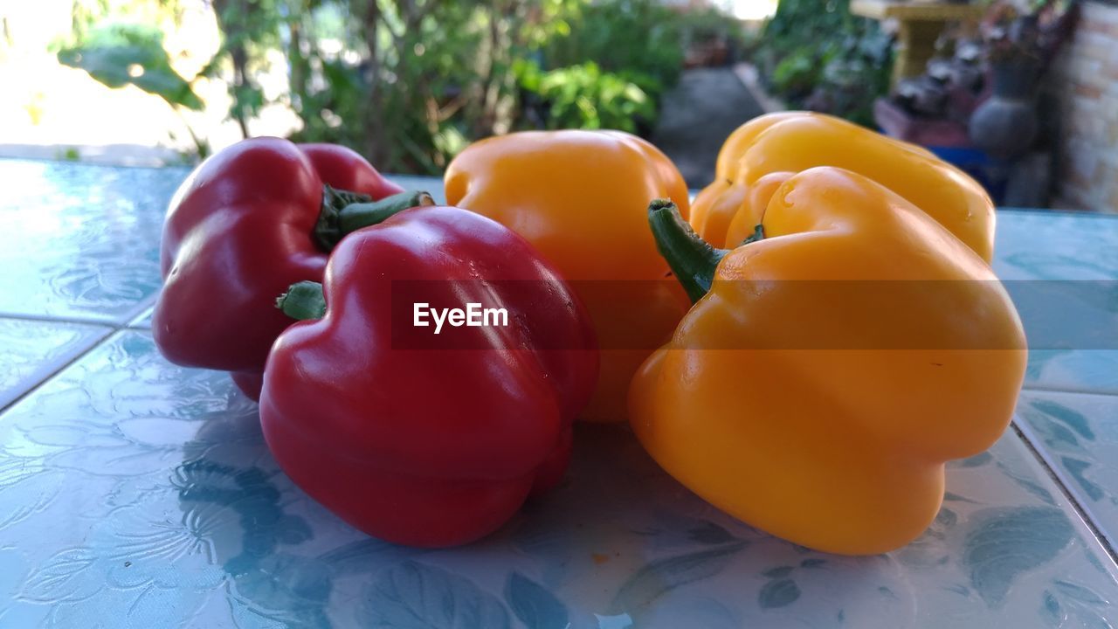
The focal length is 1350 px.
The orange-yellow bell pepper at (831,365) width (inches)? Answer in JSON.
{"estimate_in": 3.3}
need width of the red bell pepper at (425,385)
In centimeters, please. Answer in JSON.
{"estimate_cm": 7.4}
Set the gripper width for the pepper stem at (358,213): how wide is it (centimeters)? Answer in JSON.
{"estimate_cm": 1.0}
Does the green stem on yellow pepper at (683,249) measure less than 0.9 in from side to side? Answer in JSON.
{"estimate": true}
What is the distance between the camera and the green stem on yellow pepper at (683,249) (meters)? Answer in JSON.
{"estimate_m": 0.323}
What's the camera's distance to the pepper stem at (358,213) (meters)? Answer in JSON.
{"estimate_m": 0.359}
